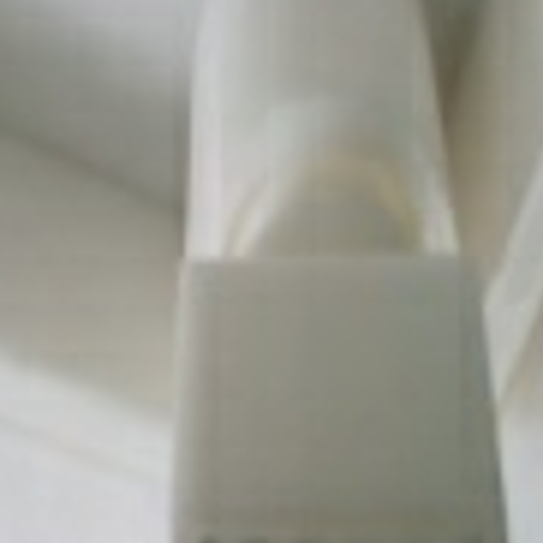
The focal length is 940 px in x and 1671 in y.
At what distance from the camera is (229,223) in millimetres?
100

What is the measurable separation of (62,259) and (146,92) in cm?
1.7

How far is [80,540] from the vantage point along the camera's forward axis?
12.7 centimetres

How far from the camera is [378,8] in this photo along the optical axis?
108 mm

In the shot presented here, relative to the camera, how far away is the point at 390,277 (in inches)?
3.22

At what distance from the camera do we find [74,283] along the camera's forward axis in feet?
0.403

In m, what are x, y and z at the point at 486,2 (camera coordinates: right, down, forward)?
(0.028, -0.019, 0.123)

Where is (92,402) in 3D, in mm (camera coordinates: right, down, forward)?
(-22, 9, 117)

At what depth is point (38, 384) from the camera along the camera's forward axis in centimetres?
11.6

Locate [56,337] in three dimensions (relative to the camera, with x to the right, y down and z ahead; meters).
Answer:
(-0.027, 0.005, 0.118)

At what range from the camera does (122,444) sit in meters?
0.120

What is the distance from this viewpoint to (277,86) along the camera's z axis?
0.101 meters

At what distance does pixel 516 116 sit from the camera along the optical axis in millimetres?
112
